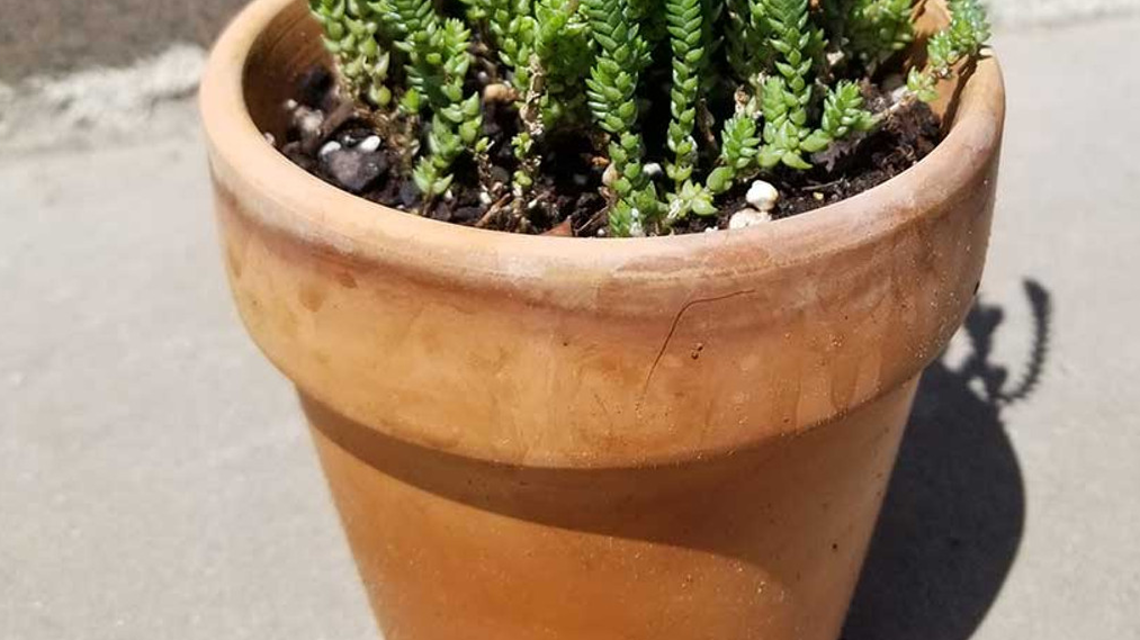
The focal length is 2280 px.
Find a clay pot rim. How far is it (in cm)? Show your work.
Location: (556, 253)
Edge pixels: (211, 161), (942, 207)
Span in the image = √((942 − 211)² + (207 − 161)²) = 732 px
True span ≈ 9.7 cm
Distance from the camera = focal length × true span / span in the image = 2280 × 9.7 / 732 = 30.2 cm
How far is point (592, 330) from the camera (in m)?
0.292
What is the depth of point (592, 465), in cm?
29.9
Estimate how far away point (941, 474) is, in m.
0.418
